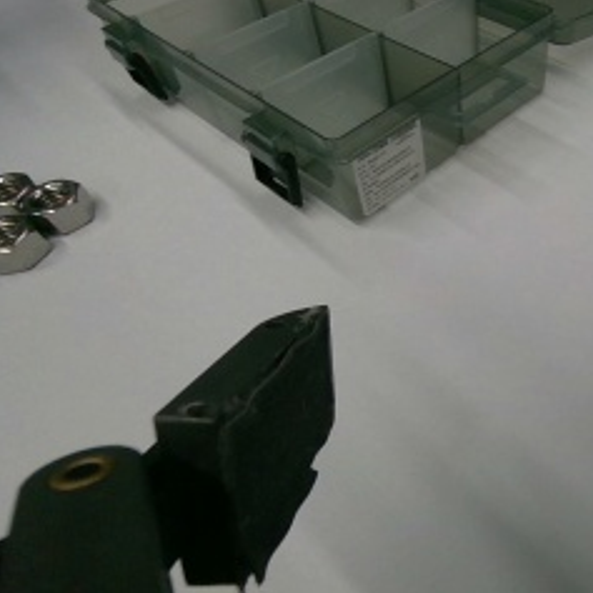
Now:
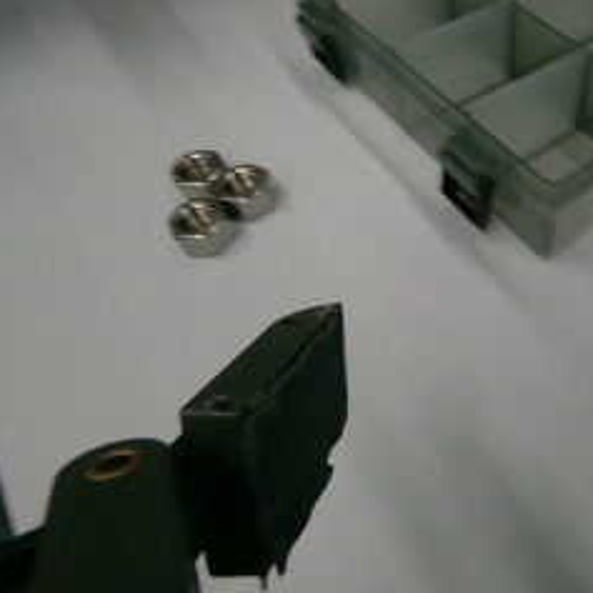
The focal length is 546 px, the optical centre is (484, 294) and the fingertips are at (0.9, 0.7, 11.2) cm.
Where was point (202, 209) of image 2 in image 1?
[6, 226]
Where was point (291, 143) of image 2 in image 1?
[111, 160]
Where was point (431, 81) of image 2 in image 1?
[229, 76]
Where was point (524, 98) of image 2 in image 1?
[320, 80]
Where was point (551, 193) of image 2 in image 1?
[335, 150]
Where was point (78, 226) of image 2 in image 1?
out of view
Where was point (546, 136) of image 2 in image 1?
[359, 117]
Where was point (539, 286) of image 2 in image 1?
[358, 251]
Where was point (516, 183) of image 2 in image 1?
[310, 151]
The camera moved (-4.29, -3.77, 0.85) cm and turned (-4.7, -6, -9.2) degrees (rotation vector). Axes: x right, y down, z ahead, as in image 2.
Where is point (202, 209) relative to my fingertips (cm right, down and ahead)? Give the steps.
Same point in image 1: (6, 226)
Lens distortion: small
Without the rotation = (6, 226) rotated by (4.7, 6, 9.2) degrees = (110, 120)
Parallax in x = 110 - 202 = -92 px
Pixels from centre = 110 - 484 = -374 px
Depth = (focal length * move right - pixels from centre * move ahead) / parallax = (546 * (-4.29) - (-374) * 0.85) / (-92) = (-2342.34 - (-317.9)) / (-92) = -2024.44 / (-92) = 22.0 cm
Right of the camera ~ -11.5 cm
Down from the camera ~ -3.5 cm
Offset = (right, down, depth) - fingertips = (-11.5, -3.5, 22.0) - (0.9, 0.7, 11.2) = (-12.4, -4.2, 10.8) cm
Between the fingers? no
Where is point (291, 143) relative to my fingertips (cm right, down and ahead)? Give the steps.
Same point in image 1: (111, 160)
Lens distortion: small
Without the rotation = (111, 160) rotated by (4.7, 6, 9.2) degrees = (209, 69)
Parallax in x = 209 - 291 = -82 px
Pixels from centre = 209 - 484 = -275 px
Depth = (focal length * move right - pixels from centre * move ahead) / parallax = (546 * (-4.29) - (-275) * 0.85) / (-82) = (-2342.34 - (-233.75)) / (-82) = -2108.59 / (-82) = 25.7 cm
Right of the camera = (x - centre x) * depth / focal length = (291 - 484) * 25.7 / 546 = -9.1 cm
Down from the camera = (y - centre y) * depth / focal length = (143 - 294) * 25.7 / 546 = -7.1 cm
Offset = (right, down, depth) - fingertips = (-9.1, -7.1, 25.7) - (0.9, 0.7, 11.2) = (-10.0, -7.8, 14.5) cm
Between the fingers? no
